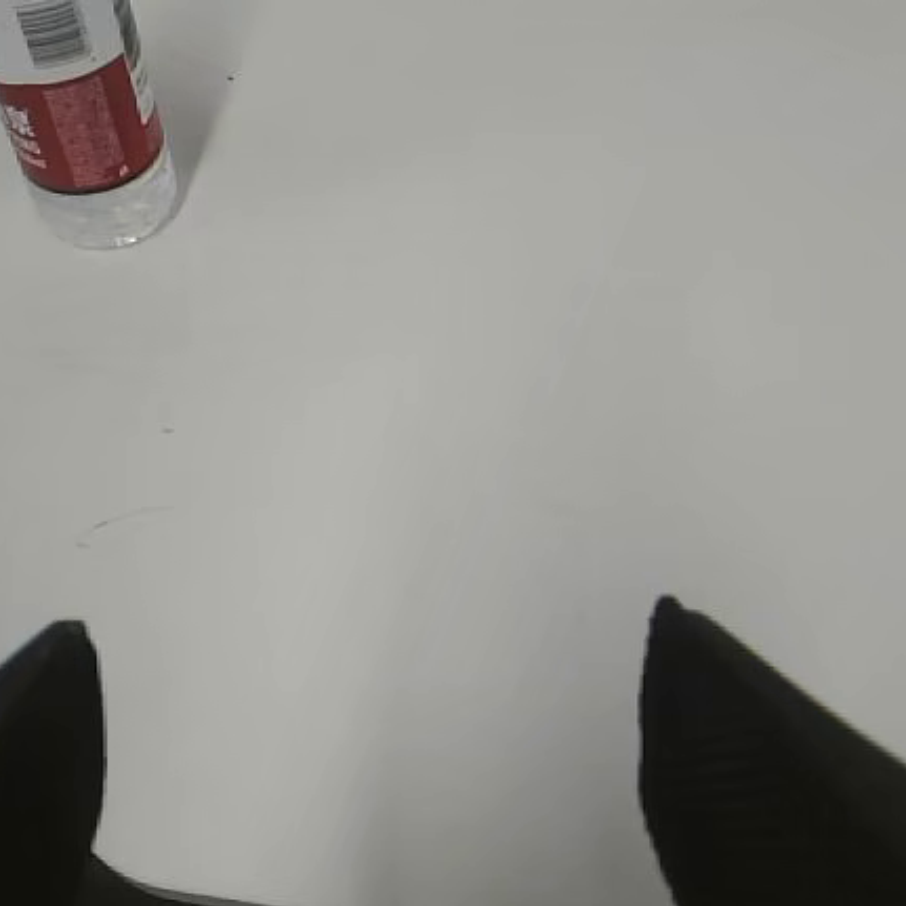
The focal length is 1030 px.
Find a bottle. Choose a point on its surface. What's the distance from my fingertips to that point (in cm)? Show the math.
Where the fingertips would meet: at (371, 682), depth ≈ 12.1 cm
Bottle: at (85, 116), depth ≈ 39.6 cm
Ahead = object depth - fingertip depth = 39.6 - 12.1 = 27.5 cm
Right of the fingertips ≈ -11.2 cm
Down from the fingertips ≈ -15.9 cm
Total distance = √(ahead² + right² + down²) = √(27.5² + (-11.2)² + (-15.9)²) = 33.7 cm
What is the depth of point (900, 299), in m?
0.423
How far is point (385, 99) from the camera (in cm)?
51.0
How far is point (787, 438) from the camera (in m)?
0.385
